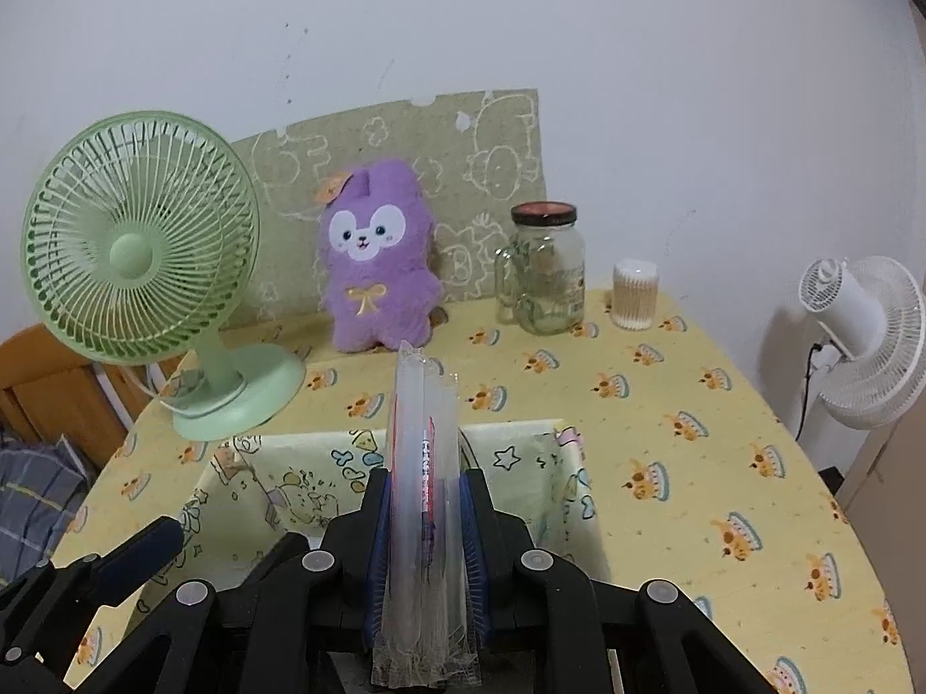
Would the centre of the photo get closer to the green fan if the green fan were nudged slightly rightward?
yes
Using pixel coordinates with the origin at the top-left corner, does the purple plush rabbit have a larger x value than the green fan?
yes
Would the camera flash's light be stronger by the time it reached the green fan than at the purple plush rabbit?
yes
